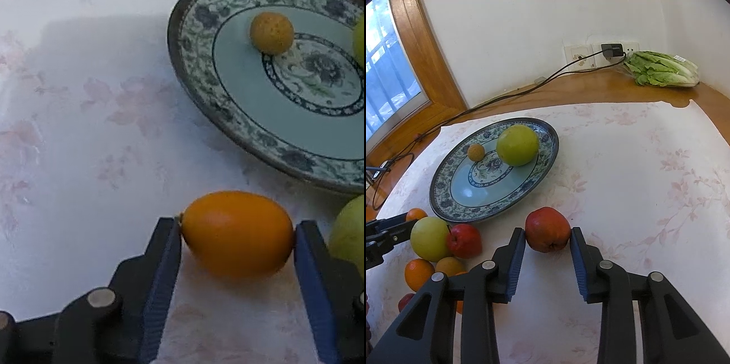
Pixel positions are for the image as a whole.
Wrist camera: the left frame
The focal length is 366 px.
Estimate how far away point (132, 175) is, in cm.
14.4
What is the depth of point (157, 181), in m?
0.146
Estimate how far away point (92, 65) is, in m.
0.175
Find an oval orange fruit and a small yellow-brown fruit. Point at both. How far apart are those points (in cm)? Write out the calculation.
Oval orange fruit: at (238, 229), depth: about 10.9 cm
Small yellow-brown fruit: at (272, 32), depth: about 18.9 cm
Gap in the image plane: about 8.5 cm
Depth gap = 18.9 - 10.9 = 8.0 cm
Distance = sqrt(gap in the image plane^2 + depth gap^2) = sqrt(8.5^2 + 8.0^2) = 11.7 cm
